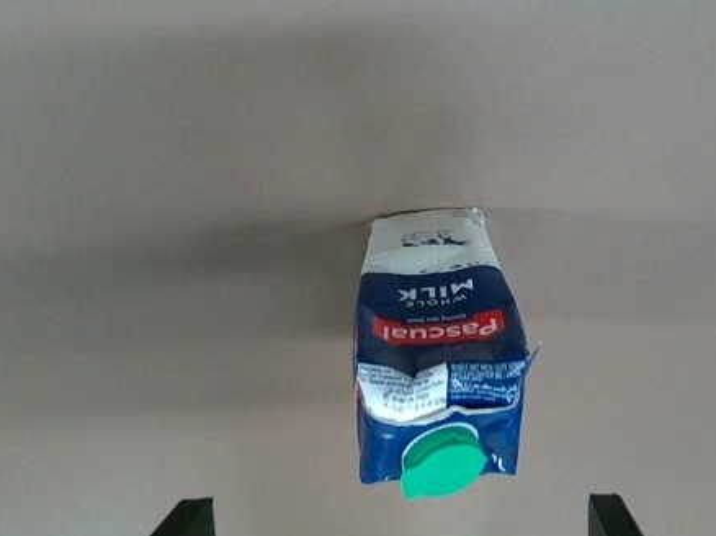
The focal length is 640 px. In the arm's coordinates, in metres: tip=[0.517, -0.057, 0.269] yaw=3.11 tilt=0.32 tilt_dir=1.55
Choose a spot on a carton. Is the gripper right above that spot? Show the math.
Carton: at (440, 355)
Spot straight below the gripper: (420, 190)
Gap right in the picture ≈ 0.011 m
Gap up in the picture ≈ -0.009 m
Picture right, in the arm's axes = (cos(yaw), sin(yaw)) = (cos(3.11), sin(3.11)) = (-1.000, 0.032)
Picture up, in the arm's axes = (-sin(yaw), cos(yaw)) = (-0.032, -1.000)
Move = gap right × picture right + gap up × picture up = 0.011 × (-1.000, 0.032) + (-0.009) × (-0.032, -1.000) = (-0.011, 0.009) m
New position = tip + move = (0.517, -0.057) + (-0.011, 0.009) = (0.506, -0.048) m
Distance to move = √((-0.011)² + 0.009²) = 0.014 m
Lined up (within 0.02 m)? 0.014 < 0.02, so yes
